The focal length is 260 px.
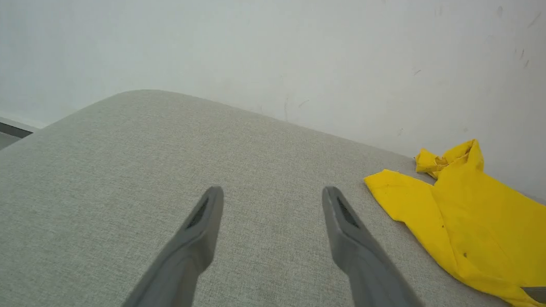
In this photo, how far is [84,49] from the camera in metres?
0.618

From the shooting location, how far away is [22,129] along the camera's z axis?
82.3 cm

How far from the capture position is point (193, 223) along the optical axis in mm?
89

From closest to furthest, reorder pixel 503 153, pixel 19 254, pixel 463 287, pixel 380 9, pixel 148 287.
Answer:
pixel 148 287 < pixel 19 254 < pixel 463 287 < pixel 380 9 < pixel 503 153

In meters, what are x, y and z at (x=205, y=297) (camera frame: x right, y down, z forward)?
(-0.046, 0.099, 0.175)

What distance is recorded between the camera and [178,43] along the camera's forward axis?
0.565 metres

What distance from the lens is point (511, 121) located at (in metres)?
0.496

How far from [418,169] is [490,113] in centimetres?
28.2

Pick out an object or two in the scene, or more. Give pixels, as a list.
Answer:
- garment (495, 232)

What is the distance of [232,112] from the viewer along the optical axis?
44.0cm

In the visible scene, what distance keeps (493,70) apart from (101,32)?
2.691 ft

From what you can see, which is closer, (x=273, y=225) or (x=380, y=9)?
(x=273, y=225)

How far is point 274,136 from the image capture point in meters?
0.379

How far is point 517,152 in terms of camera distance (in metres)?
0.526

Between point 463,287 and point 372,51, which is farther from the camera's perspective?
point 372,51

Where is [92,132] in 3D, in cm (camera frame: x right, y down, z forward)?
(-22.3, -2.6, 32.0)

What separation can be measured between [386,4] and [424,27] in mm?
81

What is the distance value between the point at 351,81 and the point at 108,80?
59.0 centimetres
